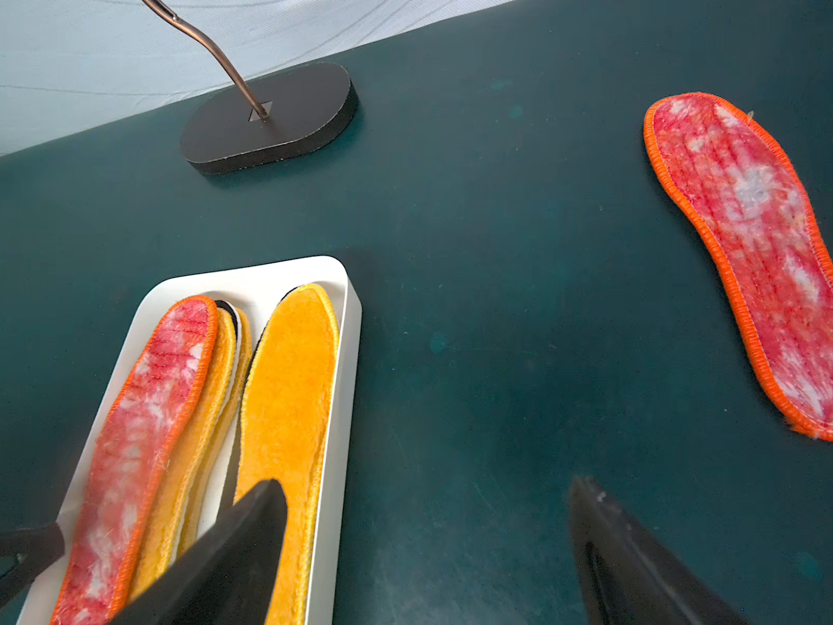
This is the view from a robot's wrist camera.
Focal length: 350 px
* **the red white-speckled fabric insole at pixel column 727, row 176 distance from viewpoint:** 24.9 centimeters
* **the red white-speckled fabric insole at pixel column 727, row 176 left or right of hand:** right
* **the red white-speckled fabric insole at pixel column 727, row 176 vertical alignment error from the gripper axis, hand camera:** up 5.4 centimeters
